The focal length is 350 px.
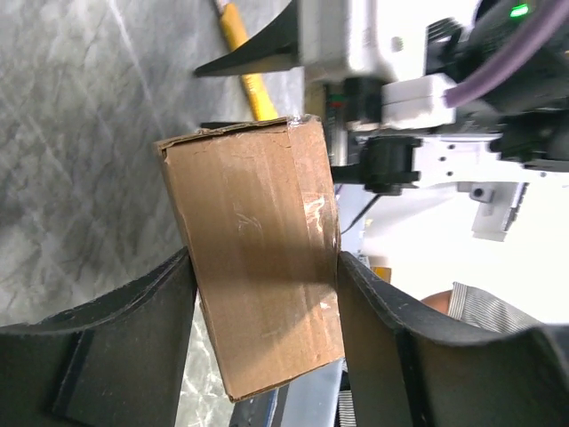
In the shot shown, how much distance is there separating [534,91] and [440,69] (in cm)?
5.6

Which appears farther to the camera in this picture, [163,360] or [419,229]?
[419,229]

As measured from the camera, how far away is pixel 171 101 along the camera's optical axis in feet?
0.769

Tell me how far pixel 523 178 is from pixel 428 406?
18.06 inches

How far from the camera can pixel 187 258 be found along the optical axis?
129mm

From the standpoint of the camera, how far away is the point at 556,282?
1.430 metres

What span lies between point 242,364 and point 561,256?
1687 mm

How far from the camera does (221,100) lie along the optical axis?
0.292 m

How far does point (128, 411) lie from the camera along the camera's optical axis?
0.266 ft

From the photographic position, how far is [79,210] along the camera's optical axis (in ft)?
0.582

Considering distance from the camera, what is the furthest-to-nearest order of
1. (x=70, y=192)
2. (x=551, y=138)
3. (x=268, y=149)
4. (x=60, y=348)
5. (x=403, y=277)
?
(x=403, y=277) → (x=551, y=138) → (x=70, y=192) → (x=268, y=149) → (x=60, y=348)

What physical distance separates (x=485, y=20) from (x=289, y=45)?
9.5 centimetres

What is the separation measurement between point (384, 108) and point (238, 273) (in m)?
0.082

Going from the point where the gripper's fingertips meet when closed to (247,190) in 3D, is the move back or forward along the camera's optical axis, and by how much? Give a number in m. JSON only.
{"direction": "back", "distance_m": 0.018}

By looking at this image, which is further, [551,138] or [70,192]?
[551,138]

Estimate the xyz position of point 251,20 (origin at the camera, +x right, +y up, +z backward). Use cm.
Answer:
(-3.0, 18.5, -32.6)

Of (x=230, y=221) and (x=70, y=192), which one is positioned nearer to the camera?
(x=230, y=221)

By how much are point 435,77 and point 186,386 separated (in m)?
0.275

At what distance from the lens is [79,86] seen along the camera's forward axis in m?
0.173

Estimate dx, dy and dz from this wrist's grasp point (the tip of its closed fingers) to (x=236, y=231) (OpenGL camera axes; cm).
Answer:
(-1.2, 1.2, 1.6)

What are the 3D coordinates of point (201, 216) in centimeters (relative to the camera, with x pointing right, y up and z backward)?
(-3.1, 0.0, -13.0)

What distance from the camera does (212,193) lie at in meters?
0.129

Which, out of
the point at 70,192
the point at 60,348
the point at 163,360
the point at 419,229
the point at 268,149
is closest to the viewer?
the point at 60,348

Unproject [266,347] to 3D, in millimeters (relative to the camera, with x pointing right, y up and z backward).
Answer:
(-7, -54, -144)

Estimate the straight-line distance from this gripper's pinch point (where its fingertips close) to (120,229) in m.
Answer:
0.105

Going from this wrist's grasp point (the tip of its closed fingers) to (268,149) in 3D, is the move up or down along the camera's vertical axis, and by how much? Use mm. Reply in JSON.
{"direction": "up", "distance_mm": 42}

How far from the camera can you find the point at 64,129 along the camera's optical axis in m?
0.167
